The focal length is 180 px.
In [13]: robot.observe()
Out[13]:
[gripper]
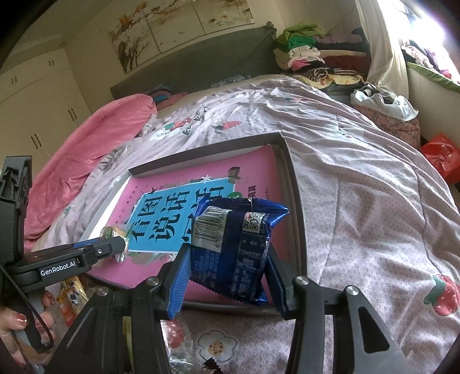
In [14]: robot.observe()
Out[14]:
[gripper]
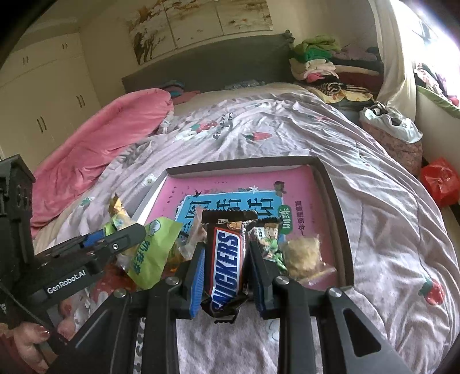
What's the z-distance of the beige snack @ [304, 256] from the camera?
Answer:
Around 15.3 cm.
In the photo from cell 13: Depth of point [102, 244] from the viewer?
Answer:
Roughly 13.9 cm.
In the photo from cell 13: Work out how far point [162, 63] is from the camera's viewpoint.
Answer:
I'd estimate 151.3 cm.
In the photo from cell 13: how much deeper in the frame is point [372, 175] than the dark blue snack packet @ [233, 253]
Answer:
The gap is 4.8 cm.
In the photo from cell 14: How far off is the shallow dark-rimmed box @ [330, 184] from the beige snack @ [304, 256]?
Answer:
I'd say 12.5 cm.
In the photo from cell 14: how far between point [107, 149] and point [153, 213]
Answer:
It's about 51.4 cm.
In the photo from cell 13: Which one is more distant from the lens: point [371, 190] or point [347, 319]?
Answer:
Point [371, 190] is the farther one.
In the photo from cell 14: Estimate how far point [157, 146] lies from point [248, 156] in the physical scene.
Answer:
31.1 cm
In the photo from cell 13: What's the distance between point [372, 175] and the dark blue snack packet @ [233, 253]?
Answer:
Roughly 17.7 cm in a straight line.
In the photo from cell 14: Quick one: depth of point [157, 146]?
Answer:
51.9 cm or so.
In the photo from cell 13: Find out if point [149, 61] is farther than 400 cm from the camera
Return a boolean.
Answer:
False
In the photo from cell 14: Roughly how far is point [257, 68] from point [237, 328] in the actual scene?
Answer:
207.0 cm or so.
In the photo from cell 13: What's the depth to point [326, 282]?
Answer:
It's 11.4 cm away.
